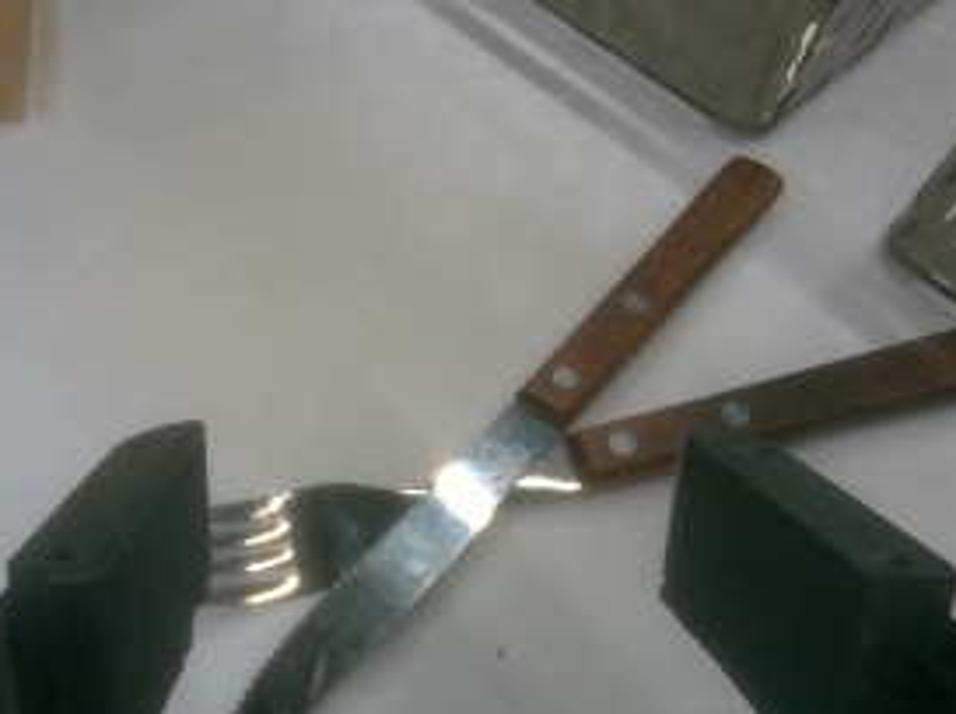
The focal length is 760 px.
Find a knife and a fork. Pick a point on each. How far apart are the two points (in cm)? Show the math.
Knife: pixel (372, 596), depth: about 16.0 cm
Fork: pixel (292, 537), depth: about 17.3 cm
Offset across the image: about 2.1 cm
Depth offset = 17.3 - 16.0 = 1.3 cm
Distance = sqrt(offset across the image^2 + depth offset^2) = sqrt(2.1^2 + 1.3^2) = 2.5 cm
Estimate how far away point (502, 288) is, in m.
0.199
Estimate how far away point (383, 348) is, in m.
0.194
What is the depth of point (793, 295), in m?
0.193
